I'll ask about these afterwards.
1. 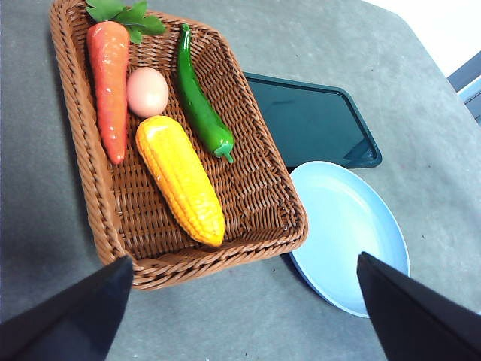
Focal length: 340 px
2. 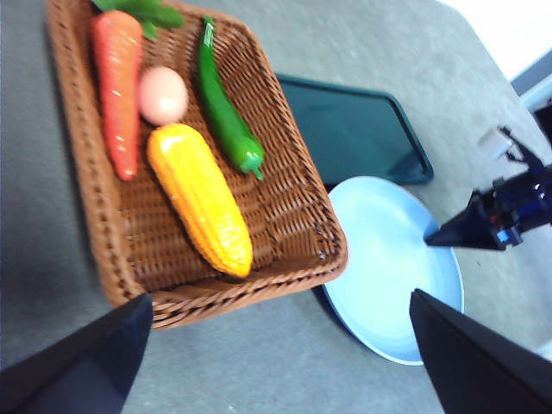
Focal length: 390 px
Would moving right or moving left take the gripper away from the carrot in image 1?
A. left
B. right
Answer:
B
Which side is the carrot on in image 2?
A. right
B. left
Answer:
B
